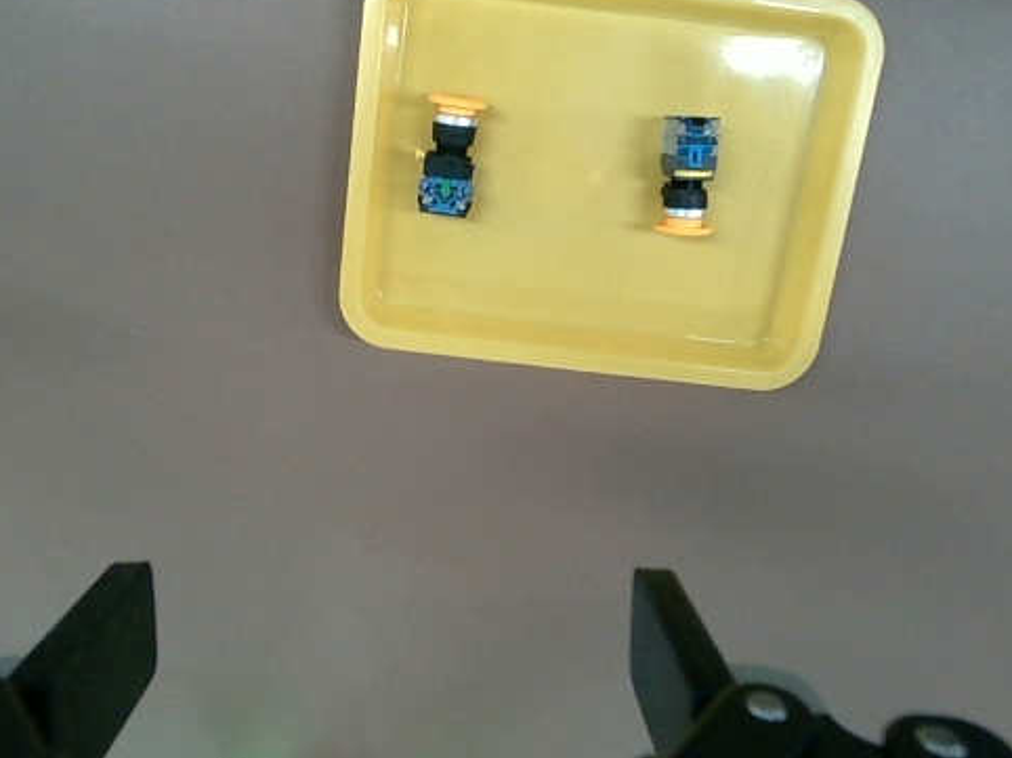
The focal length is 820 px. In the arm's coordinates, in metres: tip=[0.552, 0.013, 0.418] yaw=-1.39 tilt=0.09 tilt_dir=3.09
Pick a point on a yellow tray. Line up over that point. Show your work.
Yellow tray: at (559, 276)
Going straight down, the gripper lands at: (445, 256)
Error right in the picture ~ 0.081 m
Error up in the picture ~ -0.015 m
Picture right, in the arm's axes = (cos(yaw), sin(yaw)) = (cos(-1.39), sin(-1.39)) = (0.180, -0.984)
Picture up, in the arm's axes = (-sin(yaw), cos(yaw)) = (0.984, 0.180)
Move = error right * picture right + error up * picture up = 0.081 * (0.180, -0.984) + (-0.015) * (0.984, 0.180) = (0.000, -0.082) m
Target = tip + move = (0.552, 0.013) + (0.000, -0.082) = (0.552, -0.069) m
Length of the move = sqrt(0.000**2 + (-0.082)**2) = 0.082 m
Lined up to begin with (within 0.02 m)? 0.082 >= 0.02, so no
